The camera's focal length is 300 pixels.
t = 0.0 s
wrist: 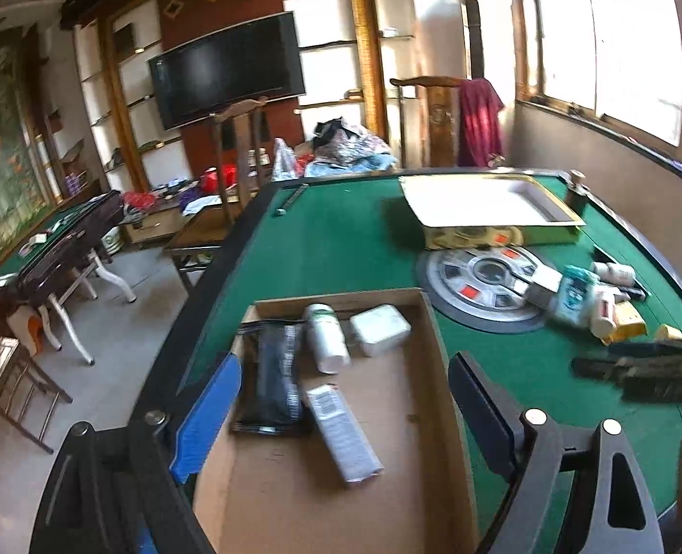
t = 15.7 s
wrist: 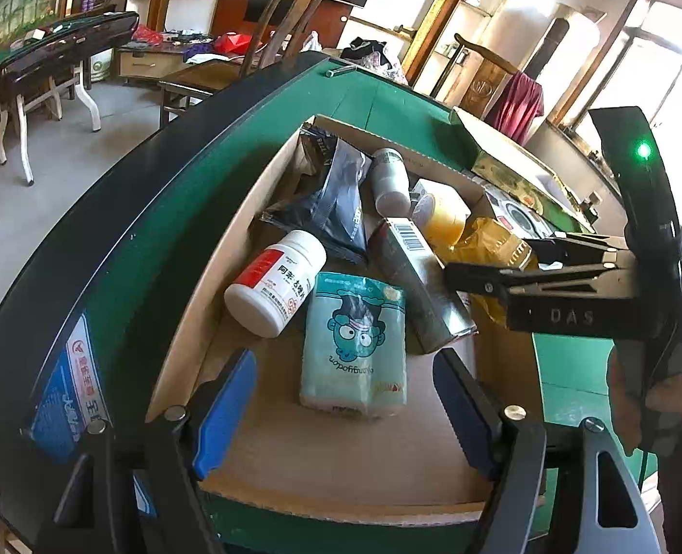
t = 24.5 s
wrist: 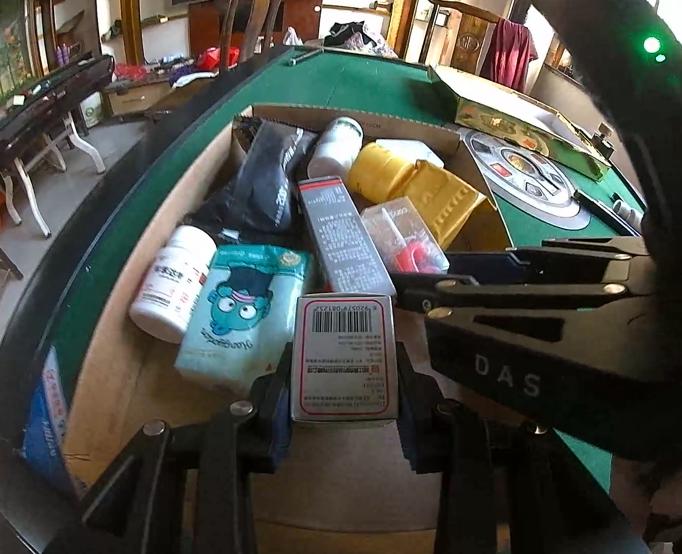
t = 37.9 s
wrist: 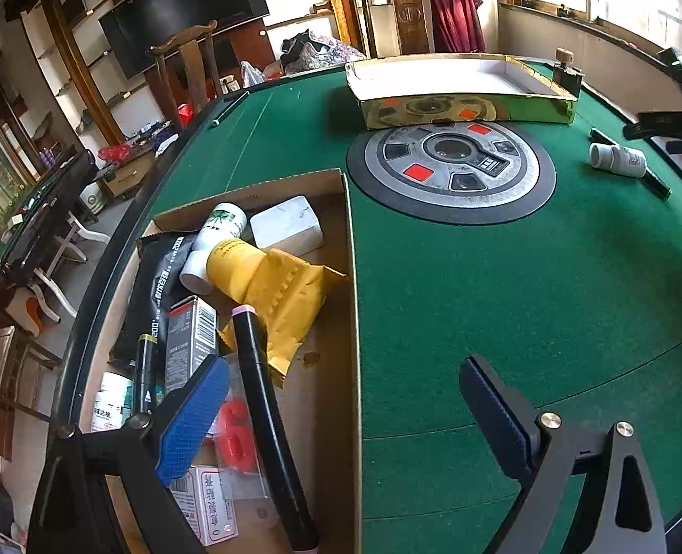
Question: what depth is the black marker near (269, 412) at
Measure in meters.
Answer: 0.14

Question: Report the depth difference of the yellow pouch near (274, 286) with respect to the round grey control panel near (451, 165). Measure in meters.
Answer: -0.09

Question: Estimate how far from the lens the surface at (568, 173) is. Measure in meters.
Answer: 0.23

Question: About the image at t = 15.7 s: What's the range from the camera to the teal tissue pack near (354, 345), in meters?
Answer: 0.14

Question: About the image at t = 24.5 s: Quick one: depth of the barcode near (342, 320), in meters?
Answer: 0.10

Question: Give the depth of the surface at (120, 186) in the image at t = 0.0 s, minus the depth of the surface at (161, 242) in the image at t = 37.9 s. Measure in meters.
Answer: 1.98

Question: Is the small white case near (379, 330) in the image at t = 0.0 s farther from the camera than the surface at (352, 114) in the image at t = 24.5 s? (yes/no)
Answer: Yes

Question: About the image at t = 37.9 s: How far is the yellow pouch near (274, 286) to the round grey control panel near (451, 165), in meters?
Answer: 0.21

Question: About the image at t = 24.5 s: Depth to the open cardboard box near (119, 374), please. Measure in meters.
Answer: 0.11

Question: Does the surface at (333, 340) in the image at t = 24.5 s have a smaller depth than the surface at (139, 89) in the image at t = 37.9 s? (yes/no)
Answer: Yes

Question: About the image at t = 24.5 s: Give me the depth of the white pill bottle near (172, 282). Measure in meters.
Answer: 0.12

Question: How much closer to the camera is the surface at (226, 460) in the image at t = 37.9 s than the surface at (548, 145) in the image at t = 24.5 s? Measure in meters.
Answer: 0.20

